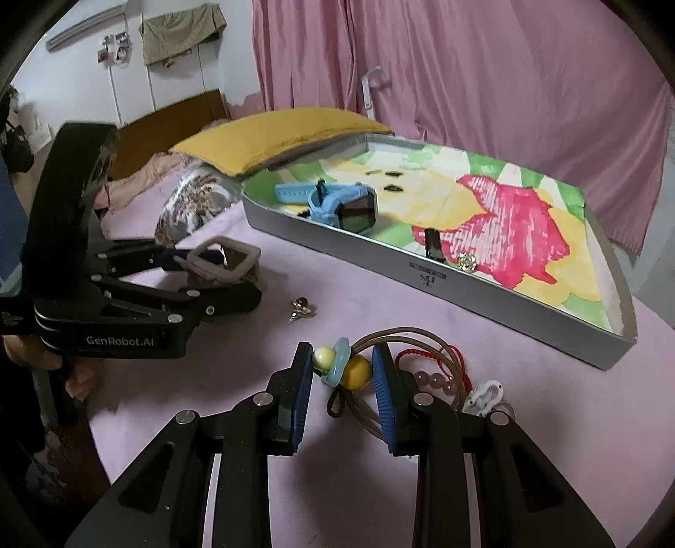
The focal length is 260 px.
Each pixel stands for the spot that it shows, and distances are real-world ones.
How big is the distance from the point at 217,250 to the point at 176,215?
0.468m

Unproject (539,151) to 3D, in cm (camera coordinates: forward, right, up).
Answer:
(75.4, 85.9, 57.2)

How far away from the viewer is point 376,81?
3.408 ft

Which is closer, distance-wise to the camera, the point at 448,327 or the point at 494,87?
the point at 448,327

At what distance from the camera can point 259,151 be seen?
0.467 meters

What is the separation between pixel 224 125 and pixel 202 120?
184.9 cm

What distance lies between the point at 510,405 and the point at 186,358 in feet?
0.646

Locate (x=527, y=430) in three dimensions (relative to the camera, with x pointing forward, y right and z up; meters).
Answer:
(0.096, 0.102, -0.079)

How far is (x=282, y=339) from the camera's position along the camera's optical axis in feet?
0.496

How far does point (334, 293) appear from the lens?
173 millimetres

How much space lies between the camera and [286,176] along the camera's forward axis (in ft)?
0.864

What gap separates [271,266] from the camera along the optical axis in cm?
19.7

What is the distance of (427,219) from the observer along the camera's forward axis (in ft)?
0.735

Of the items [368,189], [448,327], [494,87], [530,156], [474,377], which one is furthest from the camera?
[530,156]

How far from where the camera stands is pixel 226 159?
1.519 feet

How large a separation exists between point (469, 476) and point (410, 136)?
1410 millimetres

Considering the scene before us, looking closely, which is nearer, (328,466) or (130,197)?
(328,466)
